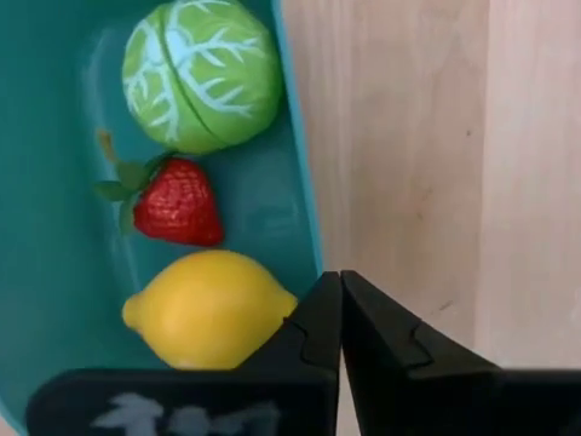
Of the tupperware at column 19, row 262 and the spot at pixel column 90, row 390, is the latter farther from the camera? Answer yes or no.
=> no
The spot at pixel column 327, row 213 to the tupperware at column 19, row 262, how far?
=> about 10.7 cm
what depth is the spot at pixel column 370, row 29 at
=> about 14.5 cm
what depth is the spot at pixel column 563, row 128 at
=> about 13.6 cm
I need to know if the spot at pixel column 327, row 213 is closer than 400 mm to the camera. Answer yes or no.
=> yes
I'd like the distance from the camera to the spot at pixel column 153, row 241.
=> about 15.8 cm
